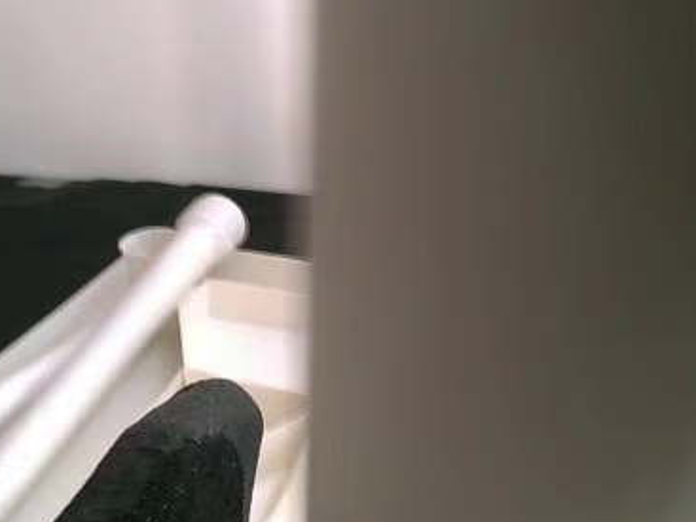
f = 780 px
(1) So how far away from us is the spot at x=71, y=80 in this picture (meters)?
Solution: Around 0.812 m.
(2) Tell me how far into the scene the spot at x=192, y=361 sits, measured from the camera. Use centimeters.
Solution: Estimated at 48.6 cm.
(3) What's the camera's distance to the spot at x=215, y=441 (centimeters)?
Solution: About 8.6 cm.
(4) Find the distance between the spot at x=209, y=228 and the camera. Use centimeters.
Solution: Its depth is about 52.0 cm.
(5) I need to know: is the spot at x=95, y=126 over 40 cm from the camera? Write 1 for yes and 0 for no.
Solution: 1
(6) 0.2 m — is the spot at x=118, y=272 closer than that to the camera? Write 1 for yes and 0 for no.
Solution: 0
